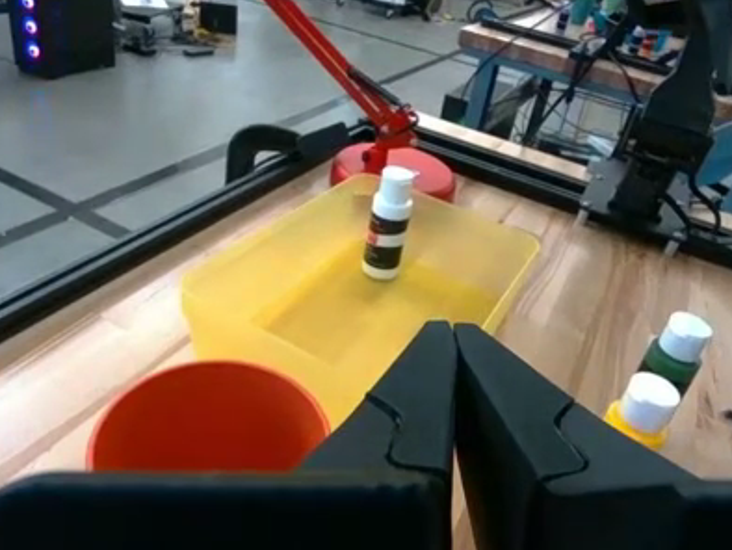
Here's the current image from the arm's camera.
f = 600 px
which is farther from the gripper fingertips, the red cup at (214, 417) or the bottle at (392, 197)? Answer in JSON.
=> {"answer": "bottle"}
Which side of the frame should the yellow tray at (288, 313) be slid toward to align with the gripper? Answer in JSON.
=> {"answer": "right"}
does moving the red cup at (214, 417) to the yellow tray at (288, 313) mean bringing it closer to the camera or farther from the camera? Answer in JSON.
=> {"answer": "farther"}
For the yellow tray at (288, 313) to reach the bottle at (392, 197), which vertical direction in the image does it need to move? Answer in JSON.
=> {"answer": "up"}
